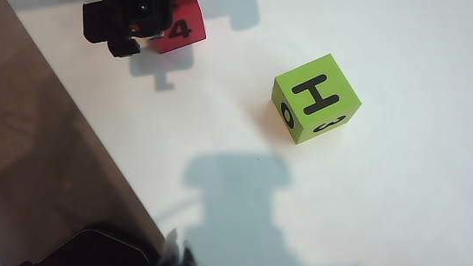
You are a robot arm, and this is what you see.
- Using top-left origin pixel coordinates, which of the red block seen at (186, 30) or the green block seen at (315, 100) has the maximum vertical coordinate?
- the green block
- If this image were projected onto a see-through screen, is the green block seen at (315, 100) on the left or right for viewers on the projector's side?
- right
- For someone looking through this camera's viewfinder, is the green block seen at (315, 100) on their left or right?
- right
